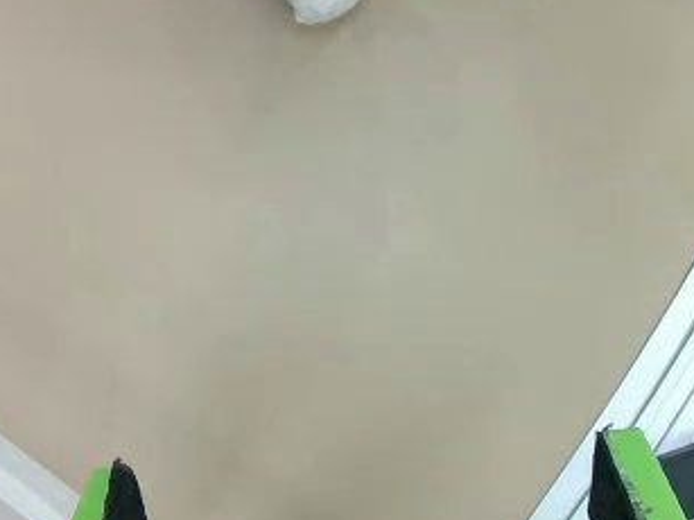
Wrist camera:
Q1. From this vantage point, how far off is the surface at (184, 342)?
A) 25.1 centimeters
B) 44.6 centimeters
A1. B) 44.6 centimeters

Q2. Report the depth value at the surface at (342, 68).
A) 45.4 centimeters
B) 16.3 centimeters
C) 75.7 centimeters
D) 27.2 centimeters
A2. A) 45.4 centimeters

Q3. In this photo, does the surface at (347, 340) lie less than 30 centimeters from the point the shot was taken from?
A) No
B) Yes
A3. A) No

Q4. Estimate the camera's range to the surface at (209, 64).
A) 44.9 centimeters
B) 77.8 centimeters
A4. A) 44.9 centimeters

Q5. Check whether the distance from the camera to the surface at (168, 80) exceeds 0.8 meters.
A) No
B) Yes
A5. A) No

